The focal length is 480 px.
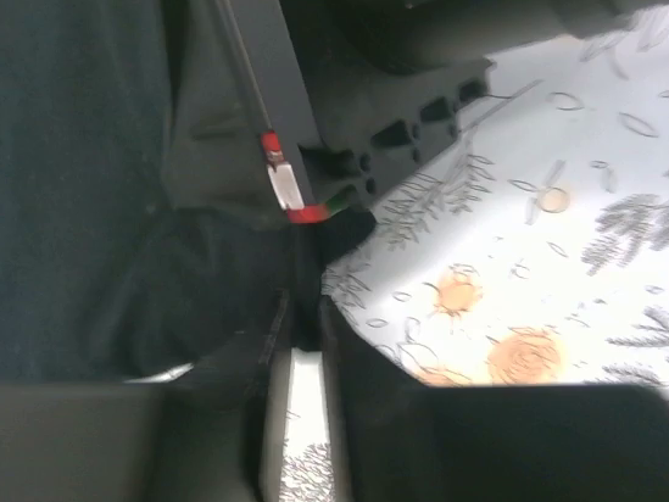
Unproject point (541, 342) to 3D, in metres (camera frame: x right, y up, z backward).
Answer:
(0.079, -0.035, -0.188)

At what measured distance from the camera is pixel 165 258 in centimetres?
20.0

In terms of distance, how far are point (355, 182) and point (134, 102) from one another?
12.9 centimetres

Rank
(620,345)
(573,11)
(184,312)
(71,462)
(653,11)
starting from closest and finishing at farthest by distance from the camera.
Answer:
(71,462) → (573,11) → (653,11) → (620,345) → (184,312)

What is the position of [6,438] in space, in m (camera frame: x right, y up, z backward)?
(-0.023, -0.013, -0.032)

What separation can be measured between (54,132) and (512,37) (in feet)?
0.63

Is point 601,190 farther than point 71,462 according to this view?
Yes

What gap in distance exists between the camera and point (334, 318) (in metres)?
0.12

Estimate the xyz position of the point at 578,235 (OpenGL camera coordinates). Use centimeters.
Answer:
(8.7, 0.5, -17.5)

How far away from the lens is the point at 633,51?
0.515 feet

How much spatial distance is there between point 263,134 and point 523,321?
0.14 m

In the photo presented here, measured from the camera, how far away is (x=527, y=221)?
6.94 inches

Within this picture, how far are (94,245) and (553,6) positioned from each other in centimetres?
19.7

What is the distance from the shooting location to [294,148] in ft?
0.28

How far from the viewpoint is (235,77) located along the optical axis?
90mm

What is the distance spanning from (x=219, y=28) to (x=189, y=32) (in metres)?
0.04

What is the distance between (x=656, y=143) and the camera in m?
0.16

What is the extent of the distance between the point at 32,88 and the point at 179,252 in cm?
9.5

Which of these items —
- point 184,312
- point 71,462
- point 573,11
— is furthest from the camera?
point 184,312

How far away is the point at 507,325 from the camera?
0.616 ft

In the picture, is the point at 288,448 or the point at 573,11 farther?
the point at 288,448

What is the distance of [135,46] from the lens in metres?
0.18
